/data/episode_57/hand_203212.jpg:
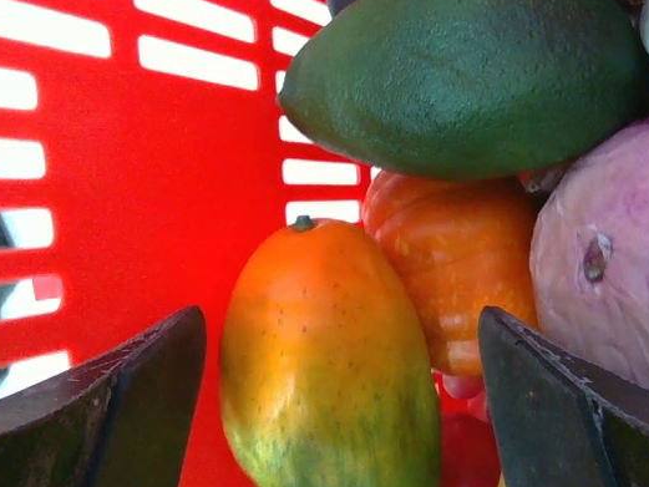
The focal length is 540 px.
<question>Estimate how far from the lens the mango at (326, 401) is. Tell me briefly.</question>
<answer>It's roughly 13.3 cm from the lens.</answer>
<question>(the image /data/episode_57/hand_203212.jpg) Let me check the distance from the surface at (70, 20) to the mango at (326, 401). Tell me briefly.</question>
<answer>Close to 11.0 cm.</answer>
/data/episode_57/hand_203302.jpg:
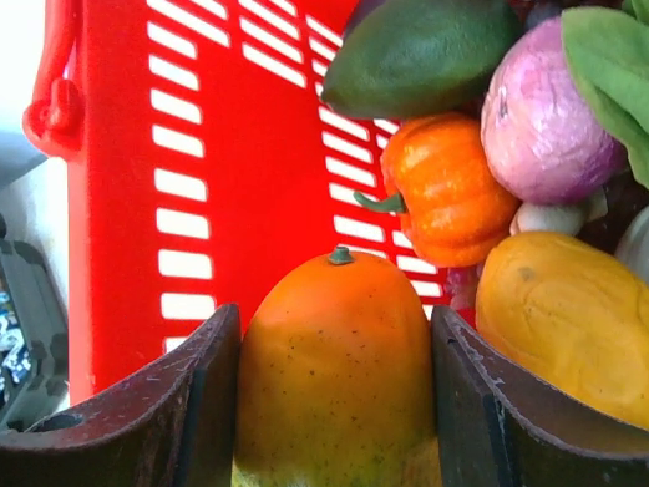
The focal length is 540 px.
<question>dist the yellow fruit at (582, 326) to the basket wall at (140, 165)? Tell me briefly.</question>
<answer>It's about 16.5 cm.</answer>
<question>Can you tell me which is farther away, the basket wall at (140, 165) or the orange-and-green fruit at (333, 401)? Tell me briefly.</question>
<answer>It would be the basket wall.</answer>
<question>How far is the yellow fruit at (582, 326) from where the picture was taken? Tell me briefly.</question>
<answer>17.4 cm from the camera.</answer>
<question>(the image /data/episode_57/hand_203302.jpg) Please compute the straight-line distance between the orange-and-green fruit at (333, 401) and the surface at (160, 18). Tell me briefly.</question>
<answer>Around 18.3 cm, point to point.</answer>
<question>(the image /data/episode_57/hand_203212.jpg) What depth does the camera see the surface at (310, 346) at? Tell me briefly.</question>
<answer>The camera is 13.4 cm from the surface at (310, 346).</answer>
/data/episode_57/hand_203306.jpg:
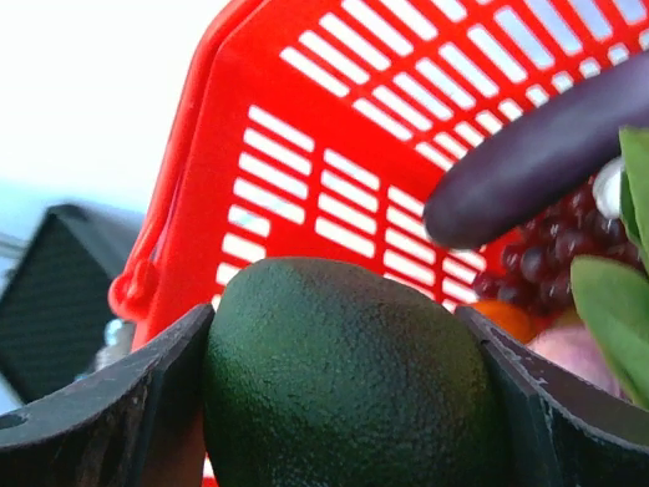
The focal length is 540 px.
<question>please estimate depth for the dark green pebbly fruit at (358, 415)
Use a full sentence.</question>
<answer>The dark green pebbly fruit at (358, 415) sits about 9.1 cm away.</answer>
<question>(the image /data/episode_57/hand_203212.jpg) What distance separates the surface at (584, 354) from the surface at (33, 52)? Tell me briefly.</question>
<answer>Roughly 14.4 cm in a straight line.</answer>
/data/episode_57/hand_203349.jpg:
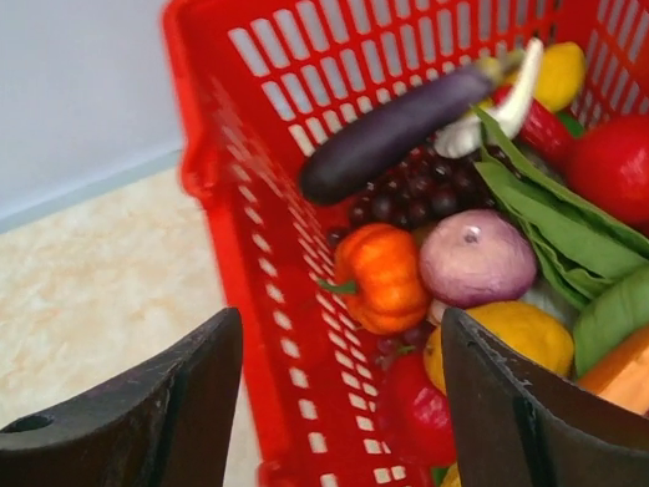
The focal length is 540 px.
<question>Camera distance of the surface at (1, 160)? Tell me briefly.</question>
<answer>I'd estimate 57.8 cm.</answer>
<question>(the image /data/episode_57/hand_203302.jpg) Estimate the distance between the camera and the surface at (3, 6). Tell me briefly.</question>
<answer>It's 50.4 cm away.</answer>
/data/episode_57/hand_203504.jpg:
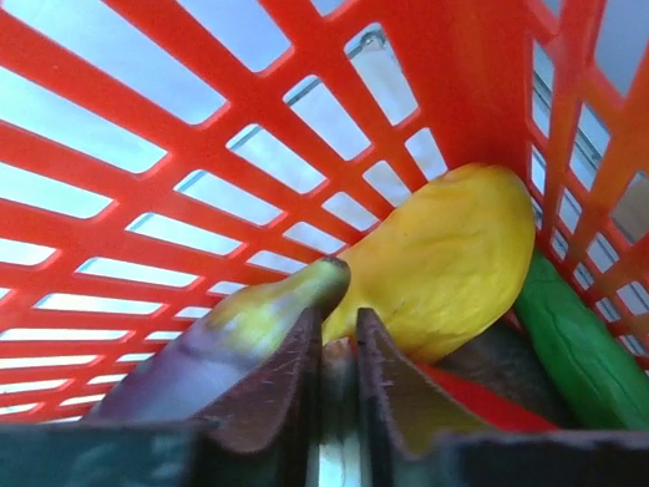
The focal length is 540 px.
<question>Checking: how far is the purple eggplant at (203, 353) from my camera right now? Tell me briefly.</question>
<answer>Roughly 16.8 cm.</answer>
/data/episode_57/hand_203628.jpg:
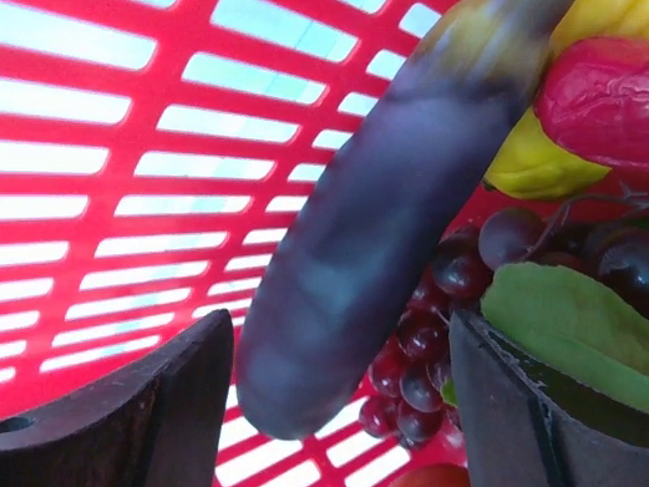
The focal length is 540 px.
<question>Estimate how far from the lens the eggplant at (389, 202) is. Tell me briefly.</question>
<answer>It's roughly 14.3 cm from the lens.</answer>
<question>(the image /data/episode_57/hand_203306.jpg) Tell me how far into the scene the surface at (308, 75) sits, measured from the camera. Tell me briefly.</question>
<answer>Close to 29.2 cm.</answer>
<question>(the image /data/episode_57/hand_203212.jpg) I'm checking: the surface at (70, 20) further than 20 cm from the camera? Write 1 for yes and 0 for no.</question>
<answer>0</answer>
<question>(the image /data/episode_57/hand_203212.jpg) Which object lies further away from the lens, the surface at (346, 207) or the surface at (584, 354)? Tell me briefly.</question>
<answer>The surface at (346, 207) is further away.</answer>
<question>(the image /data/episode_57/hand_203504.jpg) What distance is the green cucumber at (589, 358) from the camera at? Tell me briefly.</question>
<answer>I'd estimate 18.6 cm.</answer>
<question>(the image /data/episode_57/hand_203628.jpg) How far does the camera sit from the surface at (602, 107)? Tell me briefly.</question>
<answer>11.3 cm or so.</answer>
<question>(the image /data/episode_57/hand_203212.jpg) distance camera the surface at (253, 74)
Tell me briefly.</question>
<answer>The surface at (253, 74) sits about 17.2 cm away.</answer>
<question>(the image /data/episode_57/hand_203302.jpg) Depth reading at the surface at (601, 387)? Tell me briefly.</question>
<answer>I'd estimate 16.8 cm.</answer>
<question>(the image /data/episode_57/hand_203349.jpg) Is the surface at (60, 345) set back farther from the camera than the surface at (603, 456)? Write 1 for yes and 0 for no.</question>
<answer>1</answer>
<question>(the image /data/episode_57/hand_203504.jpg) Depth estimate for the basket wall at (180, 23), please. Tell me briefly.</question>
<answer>8.1 cm, roughly.</answer>
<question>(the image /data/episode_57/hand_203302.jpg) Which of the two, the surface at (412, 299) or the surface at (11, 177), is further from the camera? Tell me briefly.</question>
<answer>The surface at (11, 177) sits farther back.</answer>
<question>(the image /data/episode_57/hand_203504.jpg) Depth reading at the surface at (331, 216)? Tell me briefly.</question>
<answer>It's 16.4 cm away.</answer>
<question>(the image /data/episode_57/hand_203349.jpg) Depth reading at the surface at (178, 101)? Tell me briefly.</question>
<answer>Depth: 30.0 cm.</answer>
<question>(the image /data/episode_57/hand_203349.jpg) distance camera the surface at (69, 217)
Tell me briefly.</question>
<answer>Around 60.9 cm.</answer>
